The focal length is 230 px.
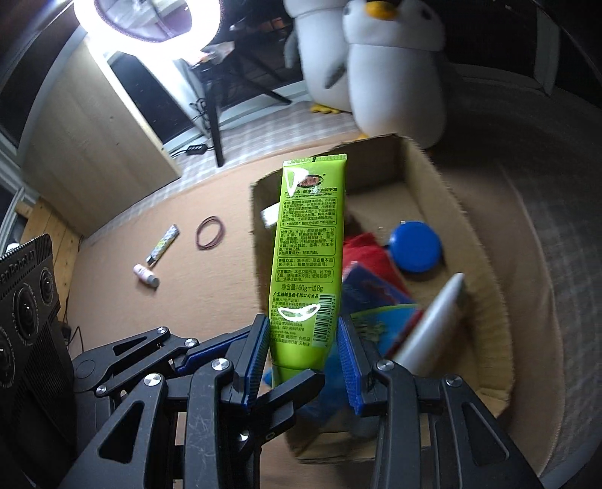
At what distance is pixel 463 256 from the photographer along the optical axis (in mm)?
158

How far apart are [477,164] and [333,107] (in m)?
0.243

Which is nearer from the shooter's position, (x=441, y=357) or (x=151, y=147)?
(x=441, y=357)

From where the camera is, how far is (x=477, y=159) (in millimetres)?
220

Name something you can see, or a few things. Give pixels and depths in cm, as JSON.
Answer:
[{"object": "table", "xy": [113, 301], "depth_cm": 35.9}, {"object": "cardboard box", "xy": [461, 244], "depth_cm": 15.8}]

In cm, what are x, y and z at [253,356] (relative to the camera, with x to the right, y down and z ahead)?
(-2.0, 3.9, 8.8)

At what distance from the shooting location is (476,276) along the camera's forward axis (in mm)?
144

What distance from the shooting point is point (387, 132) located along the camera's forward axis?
218 millimetres

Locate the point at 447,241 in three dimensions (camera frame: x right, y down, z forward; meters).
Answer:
(0.131, -0.017, 0.180)

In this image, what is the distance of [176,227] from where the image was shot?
1.117 feet

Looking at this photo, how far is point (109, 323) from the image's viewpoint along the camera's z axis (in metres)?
0.342

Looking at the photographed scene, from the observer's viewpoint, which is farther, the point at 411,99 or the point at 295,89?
the point at 295,89

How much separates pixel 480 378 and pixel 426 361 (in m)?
0.078

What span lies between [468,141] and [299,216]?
295mm

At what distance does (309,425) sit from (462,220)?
0.211 meters

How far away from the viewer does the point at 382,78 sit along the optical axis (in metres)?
0.167

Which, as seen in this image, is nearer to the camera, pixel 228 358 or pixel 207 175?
pixel 228 358

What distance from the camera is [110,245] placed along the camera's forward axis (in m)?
0.443
